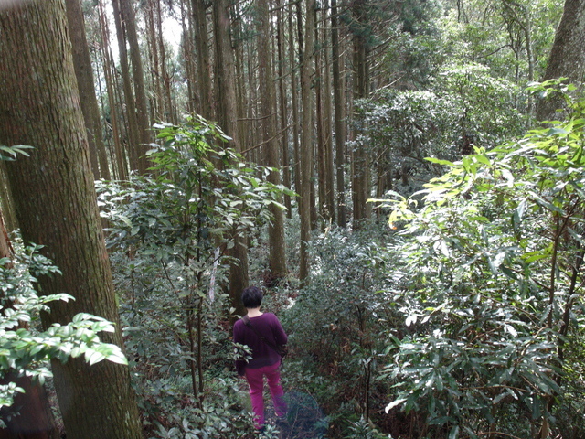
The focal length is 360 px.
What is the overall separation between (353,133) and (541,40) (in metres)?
6.99

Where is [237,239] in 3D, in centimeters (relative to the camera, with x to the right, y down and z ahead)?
(-87, 31, 566)

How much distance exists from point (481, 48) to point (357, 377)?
10232mm

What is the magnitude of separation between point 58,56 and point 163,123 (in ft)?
2.24

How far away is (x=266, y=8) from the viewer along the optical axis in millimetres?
8602

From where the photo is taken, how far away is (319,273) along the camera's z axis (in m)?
5.70

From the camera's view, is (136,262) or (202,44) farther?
(202,44)

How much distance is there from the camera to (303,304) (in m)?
5.79

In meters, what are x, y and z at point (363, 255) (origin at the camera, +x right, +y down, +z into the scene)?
(0.74, 0.38, 3.76)

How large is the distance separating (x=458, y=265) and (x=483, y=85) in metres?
6.35

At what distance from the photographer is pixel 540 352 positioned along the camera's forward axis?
1.93 metres

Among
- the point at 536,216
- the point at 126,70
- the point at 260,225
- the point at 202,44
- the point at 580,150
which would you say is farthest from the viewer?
the point at 126,70

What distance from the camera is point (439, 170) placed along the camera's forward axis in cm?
819

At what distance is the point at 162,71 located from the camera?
13.3m

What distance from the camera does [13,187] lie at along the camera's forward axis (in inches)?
71.7

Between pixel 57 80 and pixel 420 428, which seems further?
pixel 420 428

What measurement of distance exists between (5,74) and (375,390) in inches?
164

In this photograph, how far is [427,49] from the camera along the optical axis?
425 inches

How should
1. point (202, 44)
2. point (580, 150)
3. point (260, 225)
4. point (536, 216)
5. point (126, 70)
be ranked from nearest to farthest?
1. point (580, 150)
2. point (536, 216)
3. point (260, 225)
4. point (202, 44)
5. point (126, 70)

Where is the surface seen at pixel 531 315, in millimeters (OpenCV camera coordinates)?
(1271, 508, 1915)

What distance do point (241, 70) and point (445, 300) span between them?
45.4ft

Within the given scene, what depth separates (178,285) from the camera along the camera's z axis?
9.50ft

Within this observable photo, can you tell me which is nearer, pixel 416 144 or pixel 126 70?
pixel 416 144
